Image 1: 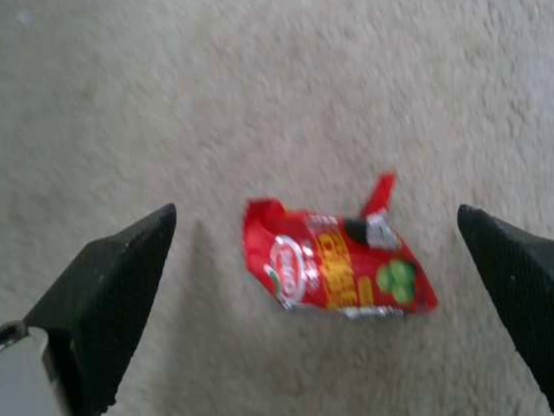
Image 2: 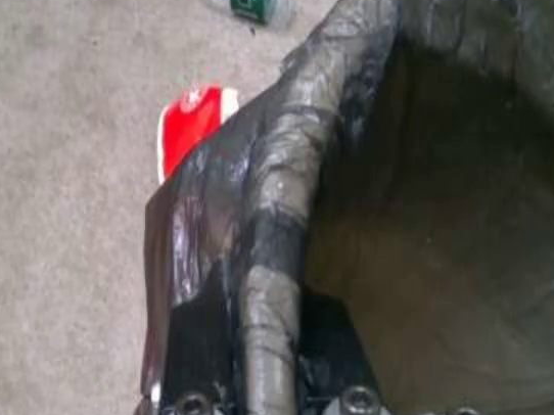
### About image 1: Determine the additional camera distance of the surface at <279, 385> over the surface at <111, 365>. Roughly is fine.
4 cm

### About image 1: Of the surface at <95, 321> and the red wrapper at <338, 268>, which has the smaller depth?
the surface at <95, 321>

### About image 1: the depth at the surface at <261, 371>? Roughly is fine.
13 cm

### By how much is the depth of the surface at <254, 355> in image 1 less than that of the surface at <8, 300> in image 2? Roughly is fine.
32 cm

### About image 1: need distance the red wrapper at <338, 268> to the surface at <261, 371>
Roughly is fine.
4 cm

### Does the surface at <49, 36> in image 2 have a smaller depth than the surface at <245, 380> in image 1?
no

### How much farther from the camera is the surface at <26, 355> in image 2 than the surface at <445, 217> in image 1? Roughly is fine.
29 cm

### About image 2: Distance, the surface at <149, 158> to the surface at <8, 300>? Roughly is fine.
21 cm

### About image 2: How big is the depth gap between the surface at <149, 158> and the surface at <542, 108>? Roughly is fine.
40 cm

